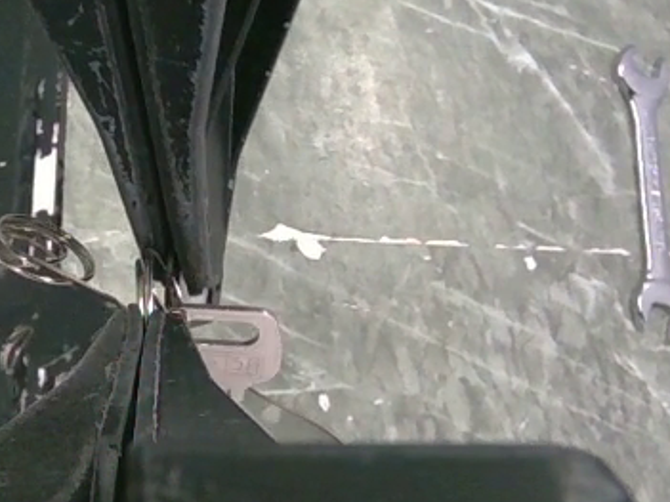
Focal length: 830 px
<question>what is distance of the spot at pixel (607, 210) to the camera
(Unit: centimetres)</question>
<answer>Roughly 50 centimetres.</answer>
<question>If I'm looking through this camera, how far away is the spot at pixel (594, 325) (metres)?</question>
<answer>Roughly 0.49 metres.</answer>
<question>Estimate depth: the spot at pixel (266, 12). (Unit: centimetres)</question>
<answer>Roughly 18 centimetres.</answer>
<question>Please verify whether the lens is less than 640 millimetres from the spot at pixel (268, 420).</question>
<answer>Yes.</answer>
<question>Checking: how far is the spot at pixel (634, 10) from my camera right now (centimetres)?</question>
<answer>Roughly 54 centimetres.</answer>
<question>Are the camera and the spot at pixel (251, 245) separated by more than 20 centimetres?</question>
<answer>Yes.</answer>
